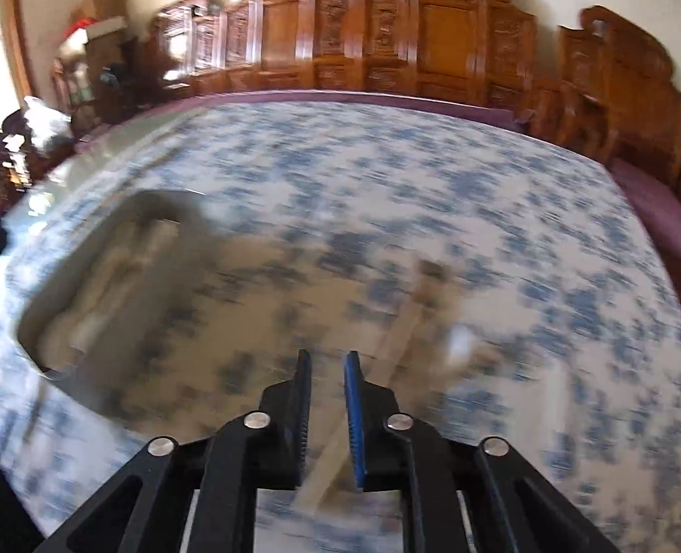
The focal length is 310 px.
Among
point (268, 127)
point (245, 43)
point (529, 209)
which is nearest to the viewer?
point (529, 209)

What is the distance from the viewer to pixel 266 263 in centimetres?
26.8

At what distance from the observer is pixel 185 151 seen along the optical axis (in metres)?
0.477

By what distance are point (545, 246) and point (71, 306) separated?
48.5 cm

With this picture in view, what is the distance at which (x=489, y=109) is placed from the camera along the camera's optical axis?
0.947 meters

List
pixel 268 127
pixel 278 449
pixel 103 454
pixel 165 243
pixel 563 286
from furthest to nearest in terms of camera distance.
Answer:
pixel 268 127 > pixel 563 286 > pixel 165 243 > pixel 103 454 > pixel 278 449

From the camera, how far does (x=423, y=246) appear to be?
27.7 centimetres

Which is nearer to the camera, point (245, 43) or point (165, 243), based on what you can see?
point (165, 243)

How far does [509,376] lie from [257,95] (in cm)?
139.6

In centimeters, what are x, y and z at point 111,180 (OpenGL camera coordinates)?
(-41.7, 18.1, -43.9)

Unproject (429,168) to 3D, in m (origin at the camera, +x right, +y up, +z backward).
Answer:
(0.118, 0.142, -0.382)

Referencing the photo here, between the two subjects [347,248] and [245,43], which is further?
[245,43]

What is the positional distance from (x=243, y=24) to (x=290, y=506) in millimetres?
1693

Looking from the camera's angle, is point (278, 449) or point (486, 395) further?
point (486, 395)

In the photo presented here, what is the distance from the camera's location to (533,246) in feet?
0.907

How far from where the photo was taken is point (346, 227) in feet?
0.977

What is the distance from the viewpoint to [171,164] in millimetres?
440

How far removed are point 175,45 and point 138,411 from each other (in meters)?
1.914

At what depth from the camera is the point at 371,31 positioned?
96.3 centimetres

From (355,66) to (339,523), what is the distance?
4.484 feet

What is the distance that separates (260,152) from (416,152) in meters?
0.232

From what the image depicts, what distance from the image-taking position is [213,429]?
0.168 metres

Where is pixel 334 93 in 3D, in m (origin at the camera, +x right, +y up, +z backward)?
(-0.015, 0.725, -1.082)
